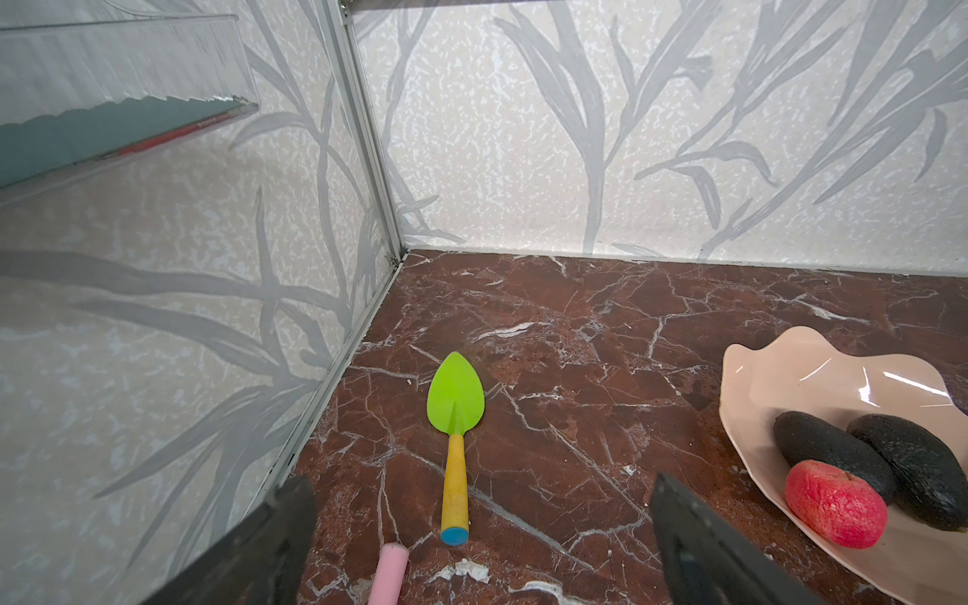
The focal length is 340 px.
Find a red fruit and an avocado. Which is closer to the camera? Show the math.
Red fruit: pixel (832, 498), depth: about 26.5 cm
Avocado: pixel (808, 437), depth: about 32.3 cm
Depths: 26.5 < 32.3
Answer: red fruit
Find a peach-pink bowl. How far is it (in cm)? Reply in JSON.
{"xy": [798, 374], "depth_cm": 39.0}
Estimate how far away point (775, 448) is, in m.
0.350
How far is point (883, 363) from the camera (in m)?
0.363
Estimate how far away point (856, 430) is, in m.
0.332
